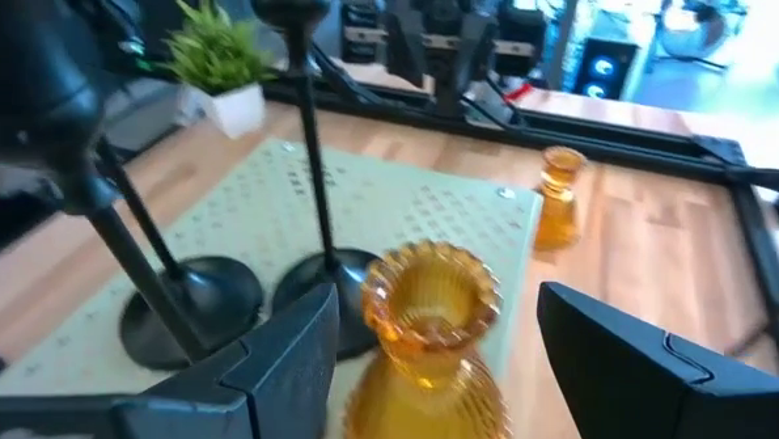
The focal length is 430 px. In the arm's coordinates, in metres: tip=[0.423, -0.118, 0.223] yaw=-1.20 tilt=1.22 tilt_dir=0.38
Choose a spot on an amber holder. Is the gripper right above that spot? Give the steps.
Amber holder: at (423, 347)
Spot straight below the gripper: (447, 331)
Gap right in the picture: about -0.007 m
Gap up in the picture: about -0.006 m
Picture right, in the arm's axes = (cos(yaw), sin(yaw)) = (cos(-1.20), sin(-1.20)) = (0.362, -0.932)
Picture up, in the arm's axes = (-sin(yaw), cos(yaw)) = (0.932, 0.362)
Move = gap right * picture right + gap up * picture up = -0.007 * (0.362, -0.932) + (-0.006) * (0.932, 0.362) = (-0.008, 0.004) m
Goal = tip + move = (0.423, -0.118) + (-0.008, 0.004) = (0.415, -0.114) m
Distance to move = sqrt((-0.008)^2 + 0.004^2) = 0.009 m
Lined up (within 0.02 m)? 0.009 < 0.02, so yes
